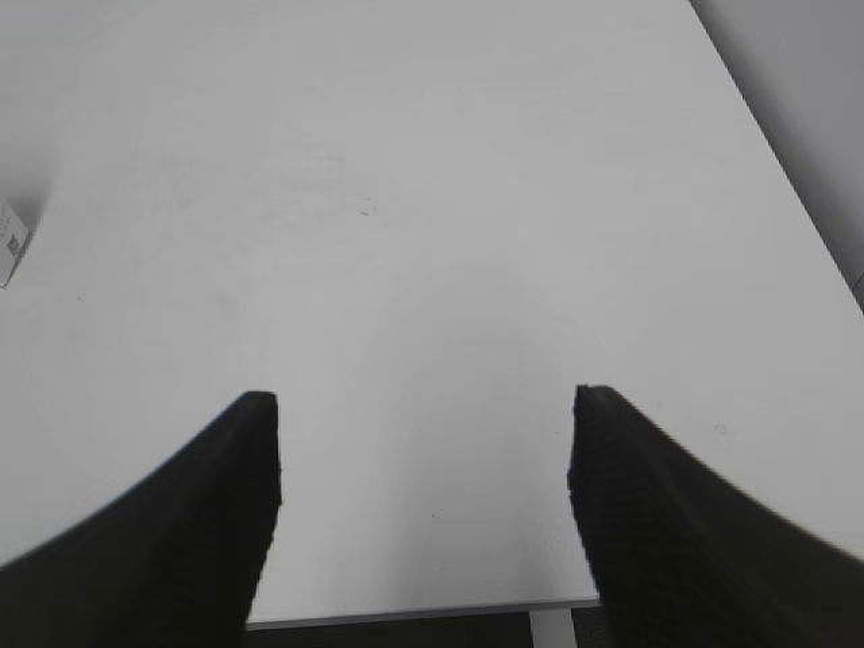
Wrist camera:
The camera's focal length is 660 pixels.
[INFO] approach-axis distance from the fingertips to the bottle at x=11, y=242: 32.4 cm
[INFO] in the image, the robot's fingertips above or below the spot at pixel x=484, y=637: Above
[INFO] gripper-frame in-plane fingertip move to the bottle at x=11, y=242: Left by 26.9 cm / down by 7.5 cm
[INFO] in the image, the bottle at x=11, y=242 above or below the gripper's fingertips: Above
